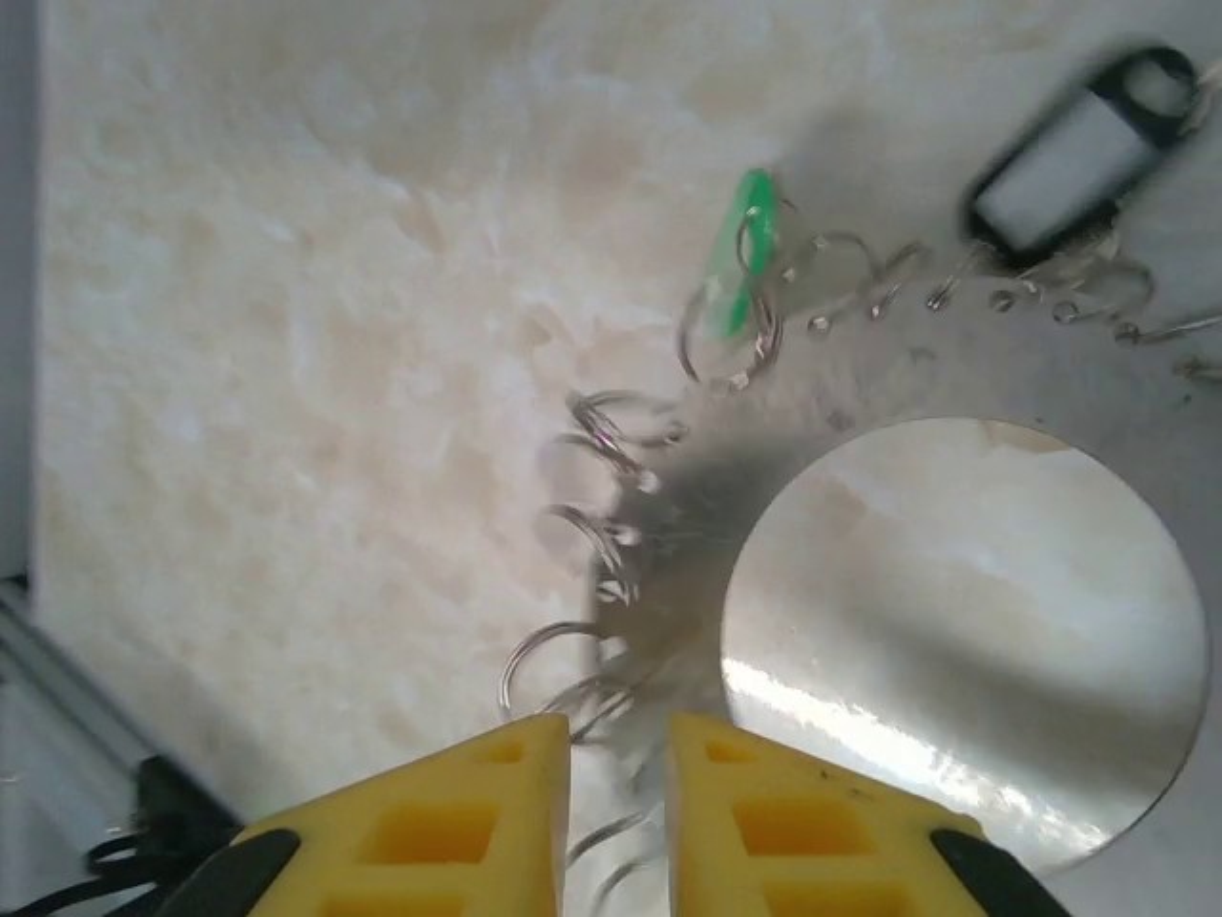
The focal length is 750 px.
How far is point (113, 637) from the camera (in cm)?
42.1
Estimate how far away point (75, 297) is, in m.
0.41
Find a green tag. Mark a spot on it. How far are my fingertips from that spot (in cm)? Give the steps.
Where the fingertips would meet: at (616, 750), depth ≈ 9.3 cm
Green tag: at (728, 291), depth ≈ 20.1 cm
Forward = object depth − fingertip depth = 20.1 − 9.3 = 10.8 cm
Right of the fingertips ≈ 3.1 cm
Down from the fingertips ≈ -8.2 cm
Straight-line distance = √(forward² + right² + down²) = √(10.8² + 3.1² + (-8.2)²) = 13.9 cm
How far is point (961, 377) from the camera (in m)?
0.17
